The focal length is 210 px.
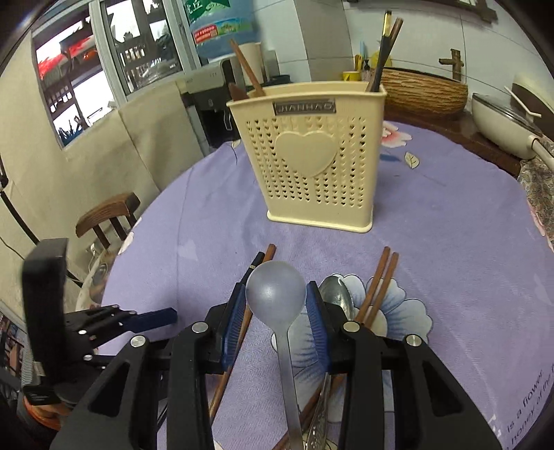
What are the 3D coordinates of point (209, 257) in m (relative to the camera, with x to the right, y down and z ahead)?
(-0.084, 0.030, 0.255)

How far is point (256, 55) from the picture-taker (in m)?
0.534

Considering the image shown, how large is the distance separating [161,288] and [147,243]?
0.110 m

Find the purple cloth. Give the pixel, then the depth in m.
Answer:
[450, 242], 0.188 m

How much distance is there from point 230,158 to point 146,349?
43.1cm

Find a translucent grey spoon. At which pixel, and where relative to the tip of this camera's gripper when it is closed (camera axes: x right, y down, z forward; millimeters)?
[276, 293], offset (-1, -2, -10)

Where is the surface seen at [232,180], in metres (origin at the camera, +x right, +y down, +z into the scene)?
(-0.079, -0.095, 0.368)

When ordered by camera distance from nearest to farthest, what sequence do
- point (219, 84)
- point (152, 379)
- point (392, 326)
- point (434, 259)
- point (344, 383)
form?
1. point (152, 379)
2. point (344, 383)
3. point (392, 326)
4. point (434, 259)
5. point (219, 84)

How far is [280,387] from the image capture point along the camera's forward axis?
14.0 cm

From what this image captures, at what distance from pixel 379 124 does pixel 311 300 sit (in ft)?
0.463

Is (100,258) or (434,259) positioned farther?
(100,258)

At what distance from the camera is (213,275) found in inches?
9.22

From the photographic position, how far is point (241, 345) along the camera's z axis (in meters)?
0.173

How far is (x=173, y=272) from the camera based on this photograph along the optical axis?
0.815 ft

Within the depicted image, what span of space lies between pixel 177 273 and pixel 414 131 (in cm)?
58.2

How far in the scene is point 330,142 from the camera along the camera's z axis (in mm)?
167

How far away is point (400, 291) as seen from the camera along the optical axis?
173 millimetres

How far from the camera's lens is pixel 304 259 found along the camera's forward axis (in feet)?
0.741

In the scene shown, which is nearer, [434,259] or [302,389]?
[302,389]
